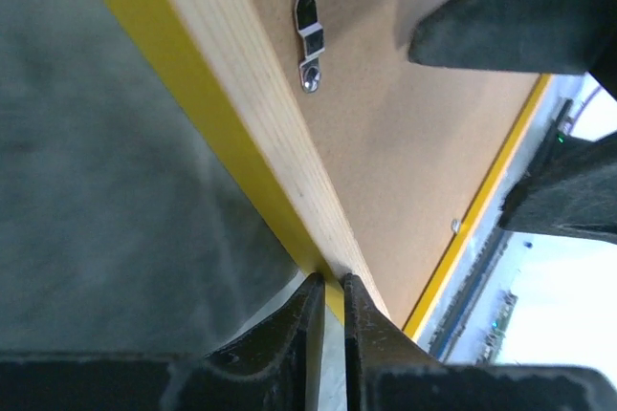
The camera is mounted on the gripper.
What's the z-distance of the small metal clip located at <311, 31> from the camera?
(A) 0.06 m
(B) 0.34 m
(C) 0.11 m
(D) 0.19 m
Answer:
C
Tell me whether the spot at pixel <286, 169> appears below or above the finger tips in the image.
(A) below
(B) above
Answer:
B
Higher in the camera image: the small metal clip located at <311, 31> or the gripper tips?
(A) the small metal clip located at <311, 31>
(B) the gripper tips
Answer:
A
